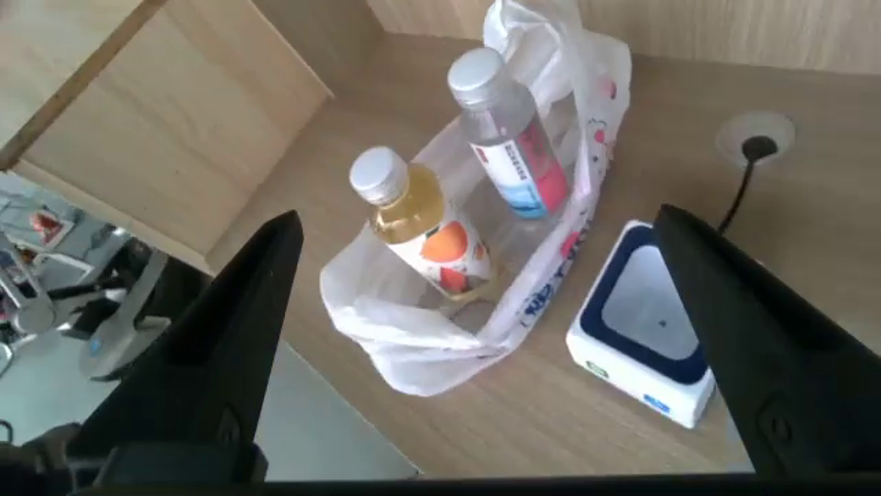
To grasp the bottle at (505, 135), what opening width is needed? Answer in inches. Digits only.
2.1

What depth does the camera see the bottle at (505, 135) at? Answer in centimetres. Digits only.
32.7

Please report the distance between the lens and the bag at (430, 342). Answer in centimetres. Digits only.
36.0

